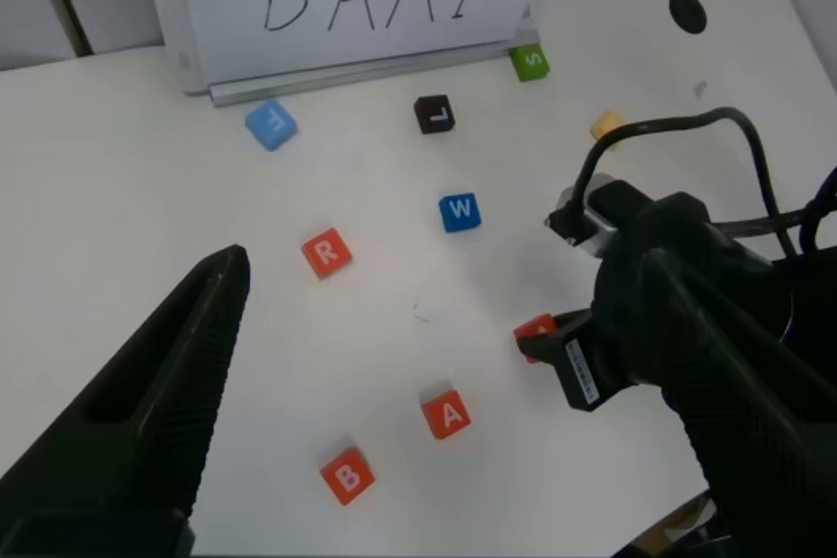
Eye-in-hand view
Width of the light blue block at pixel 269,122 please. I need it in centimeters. About 3.4 centimeters
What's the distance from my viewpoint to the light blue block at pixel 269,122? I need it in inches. About 16.2 inches
